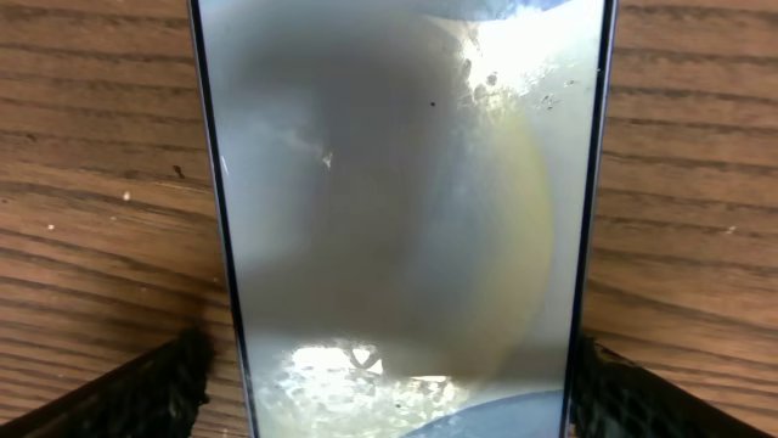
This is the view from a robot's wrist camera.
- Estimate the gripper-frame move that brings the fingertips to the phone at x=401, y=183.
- 0.3 cm to the right / 4.2 cm up / 0.8 cm forward
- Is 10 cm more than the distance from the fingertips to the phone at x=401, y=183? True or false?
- True
